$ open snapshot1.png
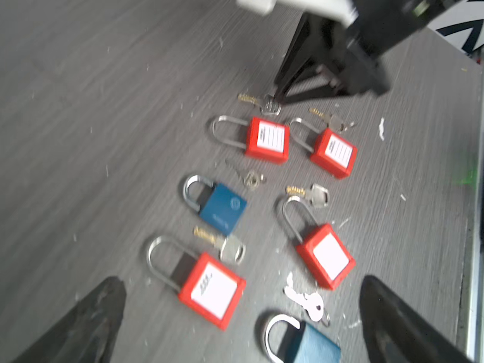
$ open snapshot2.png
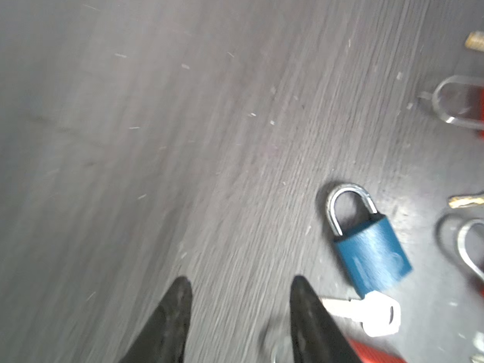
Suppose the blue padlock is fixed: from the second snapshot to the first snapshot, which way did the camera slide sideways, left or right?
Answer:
Right
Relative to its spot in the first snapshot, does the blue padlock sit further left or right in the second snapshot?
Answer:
Right
